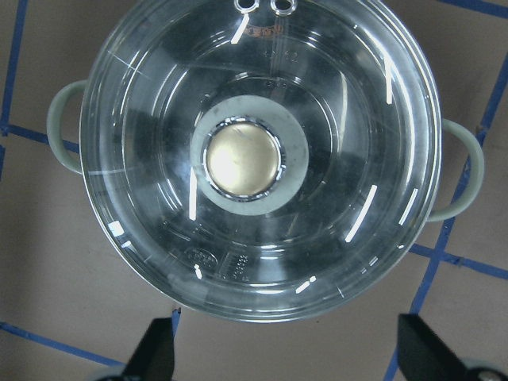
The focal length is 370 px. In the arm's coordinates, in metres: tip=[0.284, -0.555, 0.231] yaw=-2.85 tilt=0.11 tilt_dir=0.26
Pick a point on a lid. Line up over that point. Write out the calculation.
Lid: at (259, 134)
Going straight down, the gripper lands at: (290, 239)
Offset right in the image ≈ -0.013 m
Offset up in the image ≈ 0.085 m
Image right, in the arm's axes = (cos(yaw), sin(yaw)) = (cos(-2.85), sin(-2.85)) = (-0.958, -0.287)
Image up, in the arm's axes = (-sin(yaw), cos(yaw)) = (0.287, -0.958)
Move = offset right · image right + offset up · image up = -0.013 · (-0.958, -0.287) + 0.085 · (0.287, -0.958) = (0.037, -0.078) m
Goal = tip + move = (0.284, -0.555) + (0.037, -0.078) = (0.321, -0.633) m
Length of the move = √(0.037² + (-0.078)²) = 0.086 m
Already lined up (within 0.02 m)? 0.086 ≥ 0.02, so no
